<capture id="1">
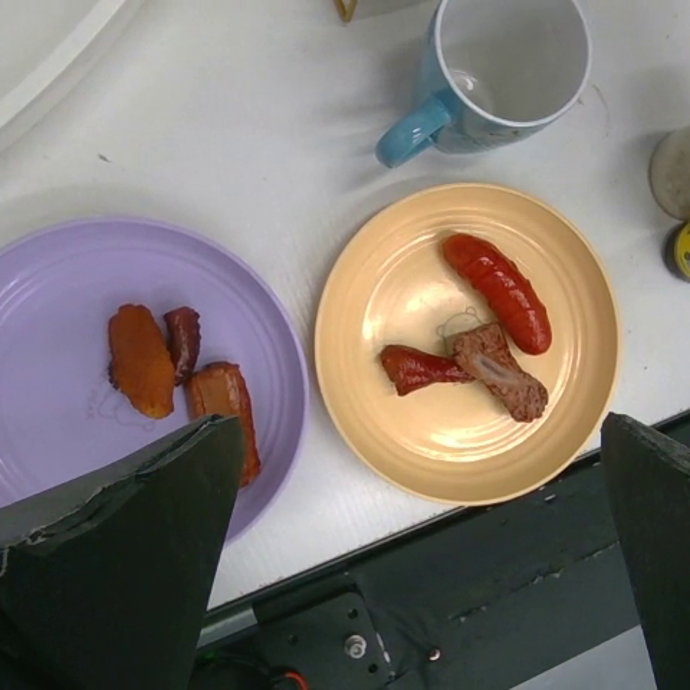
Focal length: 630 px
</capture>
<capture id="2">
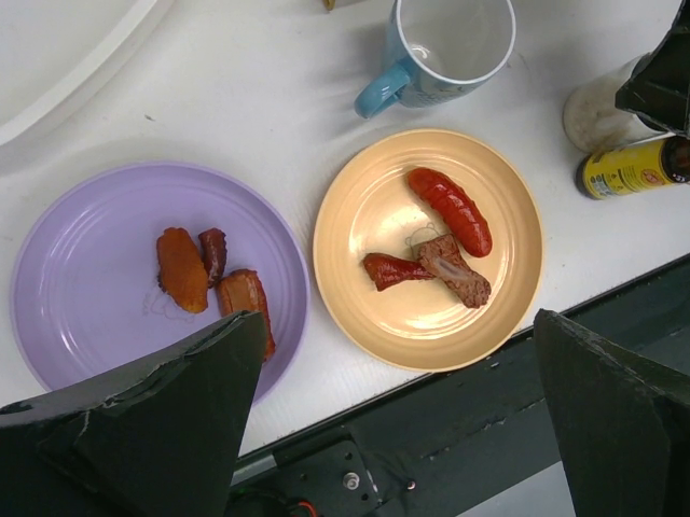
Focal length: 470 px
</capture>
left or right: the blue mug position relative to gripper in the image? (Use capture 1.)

right

